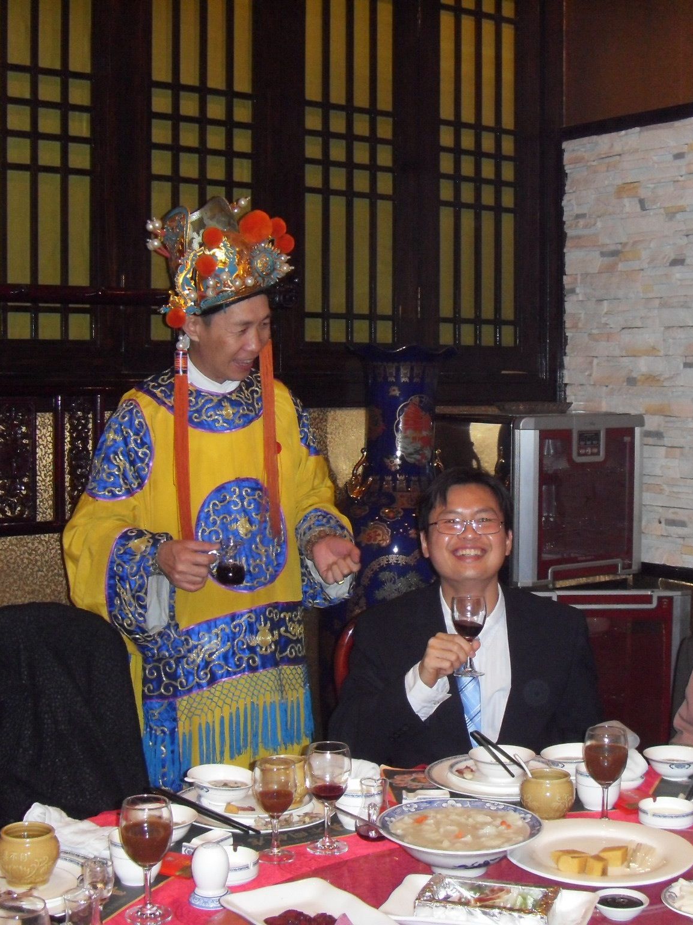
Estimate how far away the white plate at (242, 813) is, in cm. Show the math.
Edges: (183, 794), (321, 804)
True size: about 22.5 cm
Size in pixels = sqrt((321 - 183)^2 + (804 - 794)^2) = 138 px
Focal length: about 1390 px
Distance = focal length * true size / size in pixels = 1390 * 22.5 / 138 = 226.6 cm
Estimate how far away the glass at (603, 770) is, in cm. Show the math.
Edges: (605, 723), (605, 818)
True size: about 15.1 cm
Size in pixels = 818 - 723 = 95 px
Distance = focal length * true size / size in pixels = 1390 * 15.1 / 95 = 220.9 cm
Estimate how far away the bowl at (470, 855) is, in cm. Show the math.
Edges: (378, 825), (541, 825)
True size: about 23.3 cm
Size in pixels = 541 - 378 = 163 px
Distance = focal length * true size / size in pixels = 1390 * 23.3 / 163 = 198.7 cm
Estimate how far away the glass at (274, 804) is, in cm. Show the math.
Edges: (274, 755), (274, 863)
True size: about 16.2 cm
Size in pixels = 863 - 755 = 108 px
Distance = focal length * true size / size in pixels = 1390 * 16.2 / 108 = 208.5 cm
